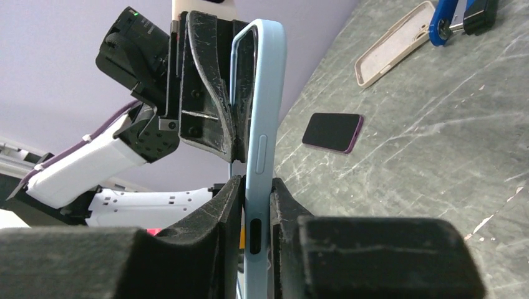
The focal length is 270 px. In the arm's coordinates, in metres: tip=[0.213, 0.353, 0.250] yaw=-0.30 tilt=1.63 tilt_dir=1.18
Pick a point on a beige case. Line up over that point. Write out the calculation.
Beige case: at (405, 37)
Where the gripper would land: (482, 277)
Offset right in the picture ~ 0.082 m, after correcting for the viewing angle (in raw pixels, the point is left of the landing spot)
Offset up in the picture ~ 0.350 m
Picture right, in the arm's axes = (cos(yaw), sin(yaw)) = (cos(-0.30), sin(-0.30)) = (0.955, -0.296)
Picture up, in the arm's axes = (-sin(yaw), cos(yaw)) = (0.296, 0.955)
Move = offset right * picture right + offset up * picture up = 0.082 * (0.955, -0.296) + 0.350 * (0.296, 0.955) = (0.182, 0.310) m
Goal = tip + move = (0.213, 0.353) + (0.182, 0.310) = (0.395, 0.663) m
Length of the move = sqrt(0.182**2 + 0.310**2) = 0.359 m
Lined up to begin with (within 0.02 m)? 0.359 >= 0.02, so no
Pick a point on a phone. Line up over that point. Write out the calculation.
Phone: at (333, 128)
Where the gripper would land: (482, 277)
Offset right in the picture ~ -0.100 m
Offset up in the picture ~ 0.299 m
Picture right, in the arm's axes = (cos(yaw), sin(yaw)) = (cos(-0.30), sin(-0.30)) = (0.955, -0.296)
Picture up, in the arm's axes = (-sin(yaw), cos(yaw)) = (0.296, 0.955)
Move = offset right * picture right + offset up * picture up = -0.100 * (0.955, -0.296) + 0.299 * (0.296, 0.955) = (-0.007, 0.315) m
Goal = tip + move = (0.213, 0.353) + (-0.007, 0.315) = (0.206, 0.668) m
Length of the move = sqrt((-0.007)**2 + 0.315**2) = 0.315 m
Lined up to begin with (within 0.02 m)? 0.315 >= 0.02, so no
